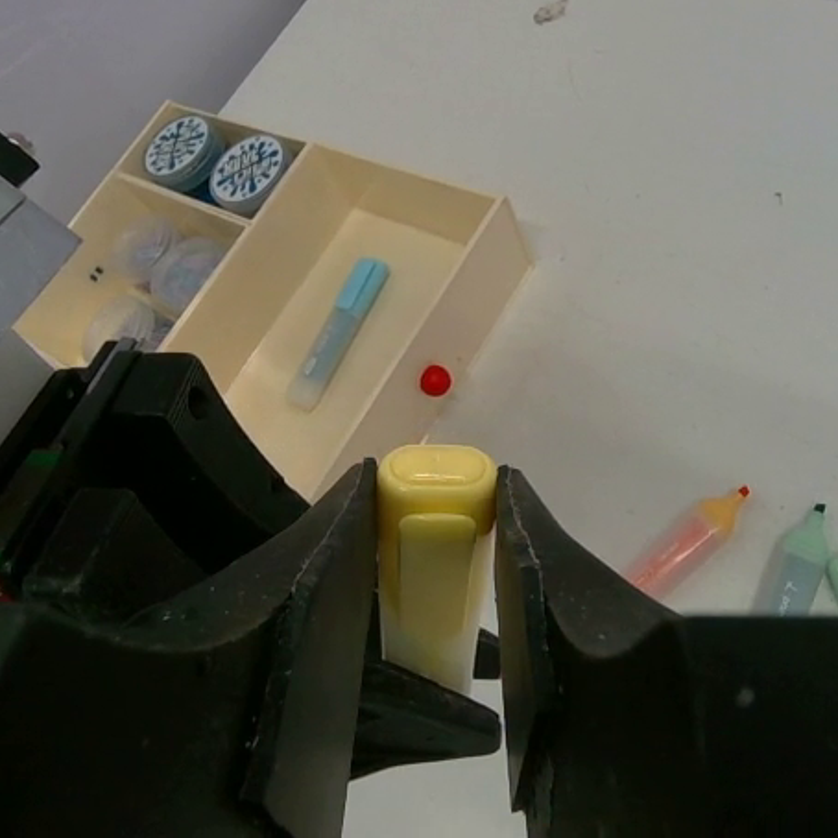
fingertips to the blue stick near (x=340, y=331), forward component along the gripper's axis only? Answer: Approximately 10.9 in.
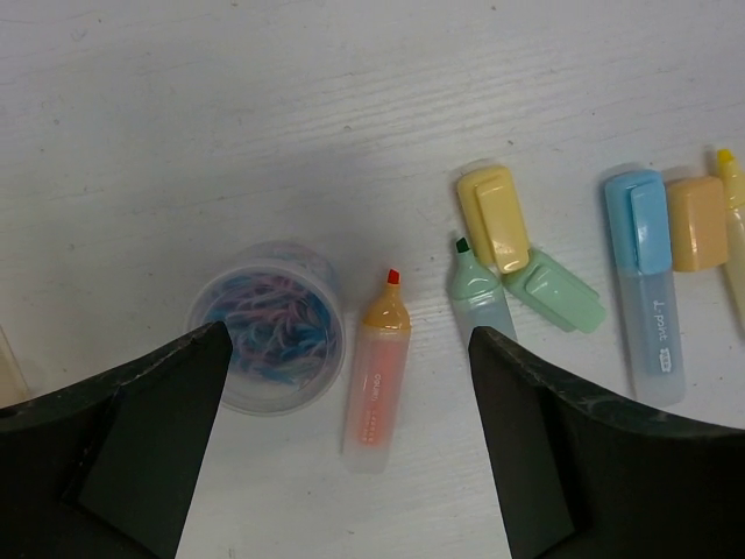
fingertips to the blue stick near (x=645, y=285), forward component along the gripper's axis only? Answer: Approximately 2.0 in.
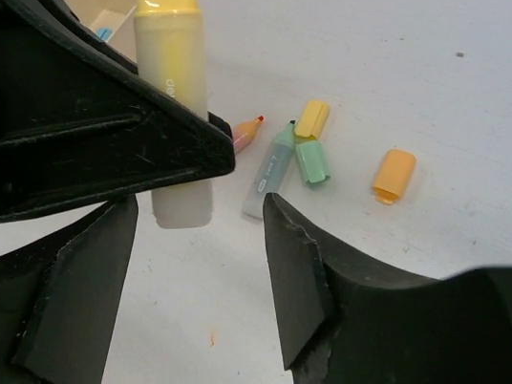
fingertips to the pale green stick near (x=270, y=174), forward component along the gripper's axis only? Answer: Approximately 5.0 in.
